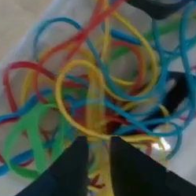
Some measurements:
Question: Which is the more faraway one, pixel column 121, row 147 or pixel column 28, row 156? Answer in a sentence.
Answer: Between pixel column 121, row 147 and pixel column 28, row 156, the object deeper in the scene is pixel column 28, row 156.

Question: In the actual world, pixel column 86, row 150 is how far from pixel column 28, row 190, in cm? Answer in a sentence.
Answer: A straight line from pixel column 86, row 150 to pixel column 28, row 190 would be 3.2 cm long.

Question: How far from the camera would you say pixel column 86, row 150 is, in cm? Answer in a sentence.
Answer: From the look of it, pixel column 86, row 150 is 9.0 cm from the camera.

Question: If you stretched a string from pixel column 28, row 156 straight to pixel column 121, row 147, how long would it be, in cm? Answer in a sentence.
Answer: In the real scene, pixel column 28, row 156 and pixel column 121, row 147 are separated by 7.0 cm, point to point.

Question: Looking at this photo, what's the depth of pixel column 28, row 190, in cm? Answer in a sentence.
Answer: The image puts pixel column 28, row 190 at a depth of 6.0 cm.

Question: Please estimate how far pixel column 187, row 68 lies from pixel column 20, row 49. Use cm. Answer in a sentence.
Answer: The distance from pixel column 187, row 68 to pixel column 20, row 49 is 9.6 cm.

